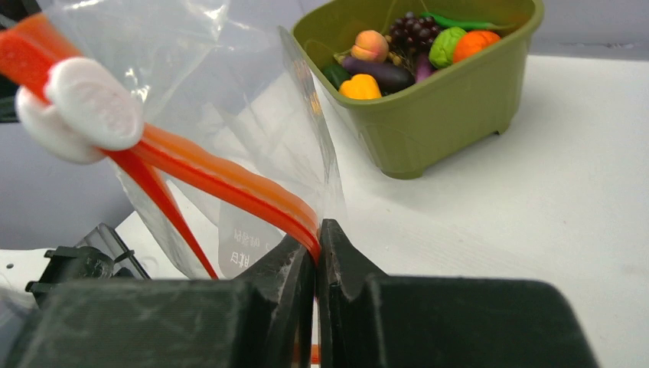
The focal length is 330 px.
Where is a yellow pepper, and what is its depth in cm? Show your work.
Location: (359, 88)
Edges: (340, 86), (378, 86)
Size in the image = 378 - 340 = 38 px
Real size: about 6.4 cm
Depth = focal length * real size / size in the image = 330 * 6.4 / 38 = 55.6 cm
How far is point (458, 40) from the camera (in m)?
0.498
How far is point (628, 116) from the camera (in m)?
0.434
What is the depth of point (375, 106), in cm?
38.2
